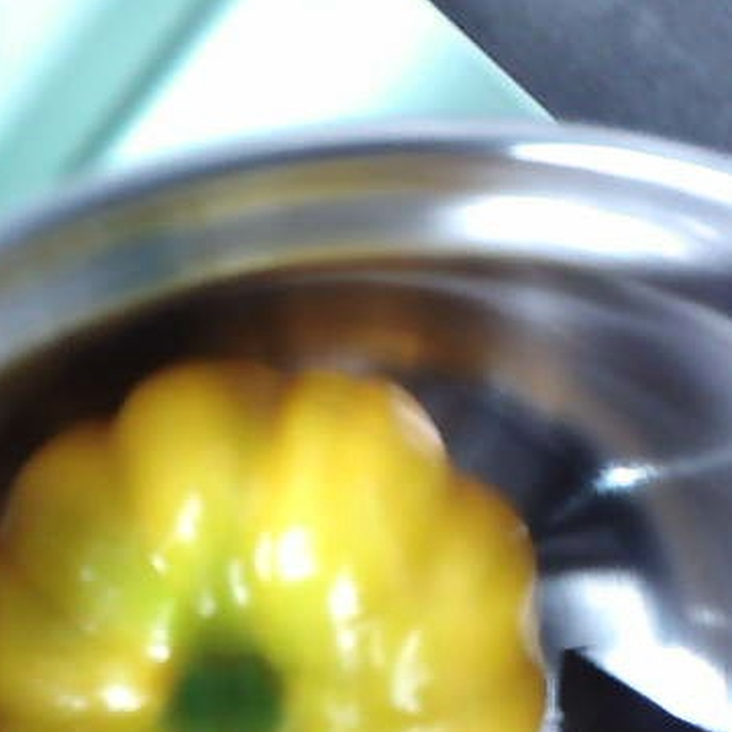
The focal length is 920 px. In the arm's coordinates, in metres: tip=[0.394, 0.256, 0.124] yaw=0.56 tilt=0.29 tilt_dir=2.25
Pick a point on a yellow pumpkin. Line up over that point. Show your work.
Yellow pumpkin: at (251, 651)
Where the gripper would land: (262, 684)
Offset right in the image ~ -0.001 m
Offset up in the image ~ 0.012 m
Image right, in the arm's axes = (cos(yaw), sin(yaw)) = (cos(0.56), sin(0.56)) = (0.847, 0.531)
Image up, in the arm's axes = (-sin(yaw), cos(yaw)) = (-0.531, 0.847)
Move = offset right * image right + offset up * image up = -0.001 * (0.847, 0.531) + 0.012 * (-0.531, 0.847) = (-0.007, 0.010) m
Target = tip + move = (0.394, 0.256) + (-0.007, 0.010) = (0.387, 0.266) m
Distance to move = sqrt((-0.007)**2 + 0.010**2) = 0.012 m
Lined up to begin with (within 0.02 m)? 0.012 < 0.02, so yes
